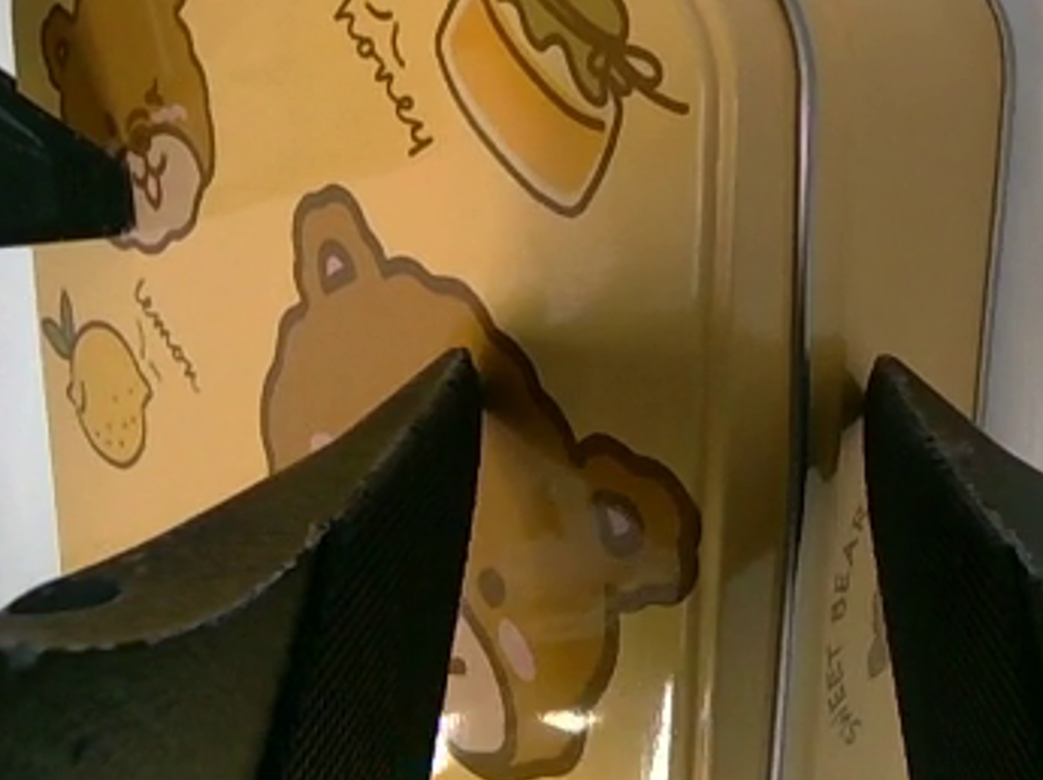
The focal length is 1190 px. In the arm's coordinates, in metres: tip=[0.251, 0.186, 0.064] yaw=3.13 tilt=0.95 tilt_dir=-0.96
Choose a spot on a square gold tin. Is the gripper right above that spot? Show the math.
Square gold tin: pixel (666, 158)
Where the gripper would land: (671, 391)
Error right in the image ≈ 0.007 m
Error up in the image ≈ 0.030 m
Image right, in the arm's axes = (cos(yaw), sin(yaw)) = (cos(3.13), sin(3.13)) = (-1.000, 0.012)
Image up, in the arm's axes = (-sin(yaw), cos(yaw)) = (-0.012, -1.000)
Move = error right × image right + error up × image up = 0.007 × (-1.000, 0.012) + 0.030 × (-0.012, -1.000) = (-0.007, -0.030) m
Target = tip + move = (0.251, 0.186) + (-0.007, -0.030) = (0.244, 0.156) m
Length of the move = √((-0.007)² + (-0.030)²) = 0.031 m
Lined up (within 0.02 m)? 0.031 ≥ 0.02, so no
